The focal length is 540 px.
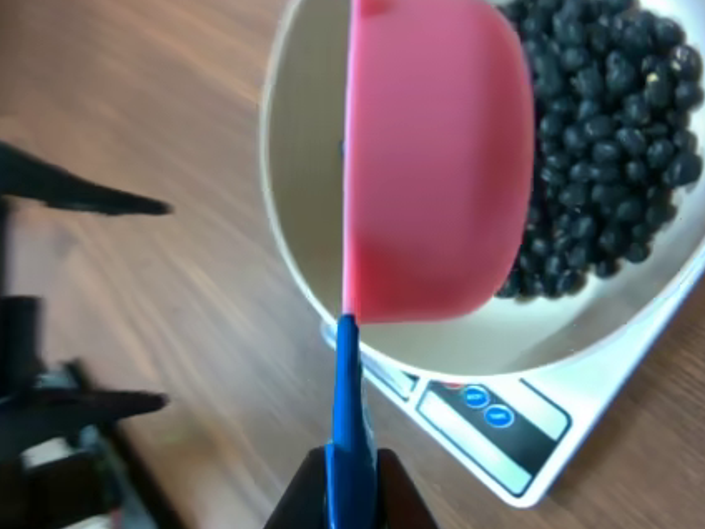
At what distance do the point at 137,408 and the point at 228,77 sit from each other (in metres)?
0.251

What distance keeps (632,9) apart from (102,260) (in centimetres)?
51.2

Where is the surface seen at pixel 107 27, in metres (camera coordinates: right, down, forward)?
(-0.234, -0.226, 0.517)

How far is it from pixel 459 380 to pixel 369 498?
0.104 m

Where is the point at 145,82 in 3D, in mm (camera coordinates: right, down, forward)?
(-183, -160, 478)

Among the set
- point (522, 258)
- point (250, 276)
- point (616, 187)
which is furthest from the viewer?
point (250, 276)

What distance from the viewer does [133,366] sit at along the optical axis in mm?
521

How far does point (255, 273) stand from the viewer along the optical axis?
1.292 feet

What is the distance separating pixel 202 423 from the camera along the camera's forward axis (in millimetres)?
450

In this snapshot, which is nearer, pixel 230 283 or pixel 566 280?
pixel 566 280

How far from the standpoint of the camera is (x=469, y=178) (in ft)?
0.346

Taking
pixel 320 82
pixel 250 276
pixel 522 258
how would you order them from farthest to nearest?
pixel 250 276, pixel 320 82, pixel 522 258

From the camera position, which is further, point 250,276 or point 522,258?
point 250,276

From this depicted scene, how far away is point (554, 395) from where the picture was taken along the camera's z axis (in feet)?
0.762

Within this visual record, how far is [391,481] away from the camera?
0.076 meters

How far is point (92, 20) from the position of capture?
53.6 centimetres

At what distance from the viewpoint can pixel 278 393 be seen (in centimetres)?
38.5

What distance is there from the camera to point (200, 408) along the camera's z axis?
1.479ft

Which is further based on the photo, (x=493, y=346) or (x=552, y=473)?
(x=552, y=473)

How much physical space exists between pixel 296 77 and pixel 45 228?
541 millimetres

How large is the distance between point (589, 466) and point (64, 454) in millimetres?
503

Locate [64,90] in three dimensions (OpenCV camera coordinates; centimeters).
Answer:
(-31.3, -18.8, 58.7)

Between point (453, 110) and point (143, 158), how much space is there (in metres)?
0.439
